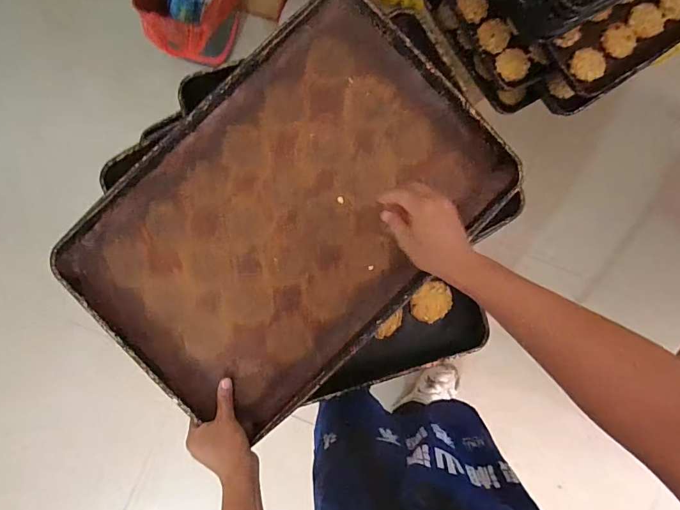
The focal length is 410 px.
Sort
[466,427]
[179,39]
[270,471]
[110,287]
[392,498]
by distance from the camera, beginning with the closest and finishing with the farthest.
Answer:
[392,498] → [110,287] → [466,427] → [179,39] → [270,471]

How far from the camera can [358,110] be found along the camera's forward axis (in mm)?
617

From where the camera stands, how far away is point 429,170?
637 mm

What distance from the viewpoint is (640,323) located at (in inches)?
57.60

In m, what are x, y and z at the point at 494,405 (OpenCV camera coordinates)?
(0.554, 0.542, 1.546)

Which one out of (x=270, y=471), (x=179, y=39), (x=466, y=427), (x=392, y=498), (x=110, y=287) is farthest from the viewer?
(x=270, y=471)

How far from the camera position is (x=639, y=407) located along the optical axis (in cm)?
35.1

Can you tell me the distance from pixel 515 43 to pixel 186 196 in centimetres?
85.2

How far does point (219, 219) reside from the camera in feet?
2.02

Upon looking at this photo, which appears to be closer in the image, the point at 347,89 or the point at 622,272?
the point at 347,89

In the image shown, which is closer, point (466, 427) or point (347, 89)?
point (347, 89)

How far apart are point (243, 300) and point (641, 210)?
1.43 meters

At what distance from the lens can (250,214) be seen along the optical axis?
2.037 ft

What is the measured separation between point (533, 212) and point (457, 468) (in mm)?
1122

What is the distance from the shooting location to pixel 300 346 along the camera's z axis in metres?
0.63

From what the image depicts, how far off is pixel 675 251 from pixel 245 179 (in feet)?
5.90

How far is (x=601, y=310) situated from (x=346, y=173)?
4.221ft

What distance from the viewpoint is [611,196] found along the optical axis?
4.723ft

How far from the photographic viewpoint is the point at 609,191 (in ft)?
4.71

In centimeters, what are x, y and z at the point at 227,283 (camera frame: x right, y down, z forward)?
(-17.4, 4.2, 61.4)

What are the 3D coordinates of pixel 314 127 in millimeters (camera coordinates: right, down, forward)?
(-40, -196, 615)

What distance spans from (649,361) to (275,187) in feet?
1.58

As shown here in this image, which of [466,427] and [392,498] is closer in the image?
[392,498]
